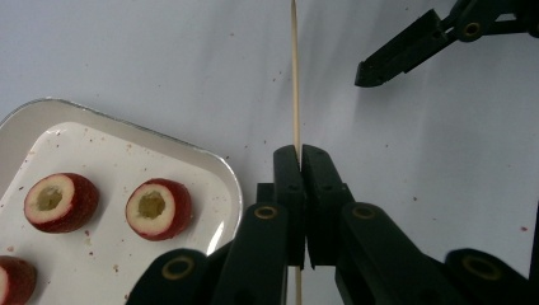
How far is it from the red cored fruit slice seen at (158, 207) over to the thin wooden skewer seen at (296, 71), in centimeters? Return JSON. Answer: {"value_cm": 10.8}
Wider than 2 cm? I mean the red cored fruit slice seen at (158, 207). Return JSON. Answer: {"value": true}
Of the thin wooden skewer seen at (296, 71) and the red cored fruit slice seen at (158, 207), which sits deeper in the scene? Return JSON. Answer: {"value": "thin wooden skewer"}
